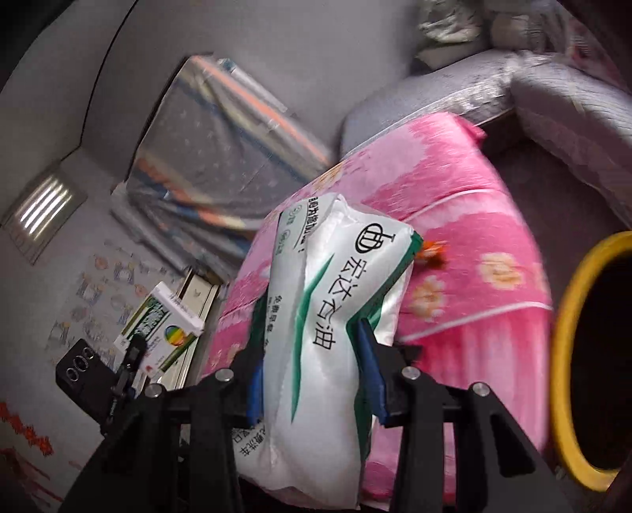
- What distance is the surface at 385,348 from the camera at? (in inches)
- 3.7 inches
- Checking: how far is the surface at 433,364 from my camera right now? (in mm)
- 206 millimetres
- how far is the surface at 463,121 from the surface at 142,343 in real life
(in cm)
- 84.5 centimetres
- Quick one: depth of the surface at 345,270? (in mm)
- 106 millimetres
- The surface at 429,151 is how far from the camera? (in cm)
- 39.9 centimetres
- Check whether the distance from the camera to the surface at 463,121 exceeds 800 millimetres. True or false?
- false
